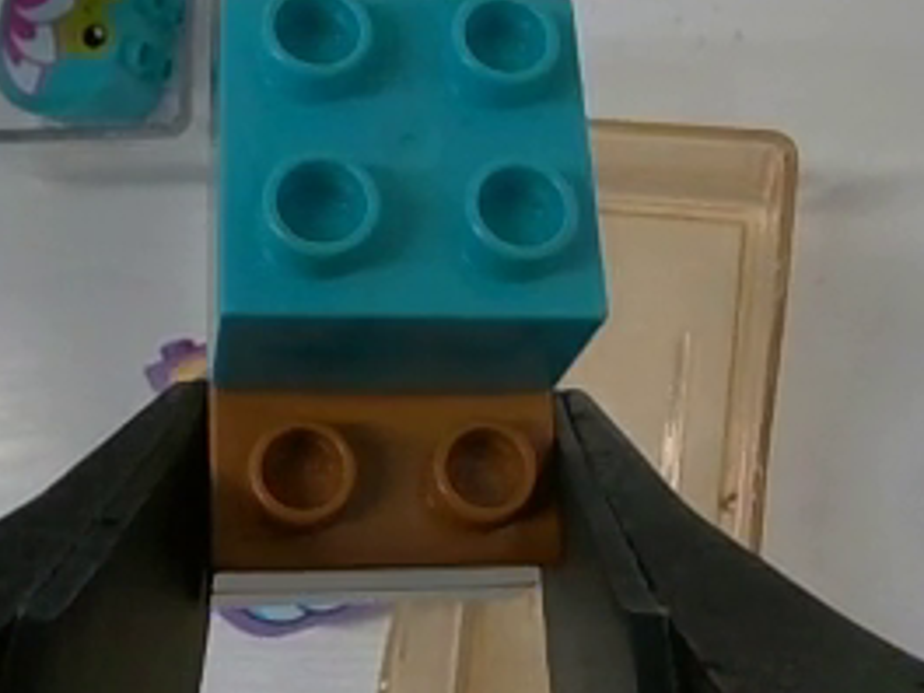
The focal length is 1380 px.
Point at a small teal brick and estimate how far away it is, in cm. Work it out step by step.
Pixel: (407, 187)
Endpoints: (217, 184), (591, 188)
Apparent size = √((591 - 217)² + (188 - 184)²) = 374 px
True size ≈ 3.0 cm
Depth = focal length · true size / apparent size = 1380 · 3.0 / 374 = 11.1 cm
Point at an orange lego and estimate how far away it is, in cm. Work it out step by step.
Pixel: (337, 481)
Endpoints: (215, 479), (544, 479)
Apparent size = 544 - 215 = 329 px
True size ≈ 2.9 cm
Depth = focal length · true size / apparent size = 1380 · 2.9 / 329 = 12.2 cm
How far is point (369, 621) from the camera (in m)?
0.368
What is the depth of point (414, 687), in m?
0.361
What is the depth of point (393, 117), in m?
0.114
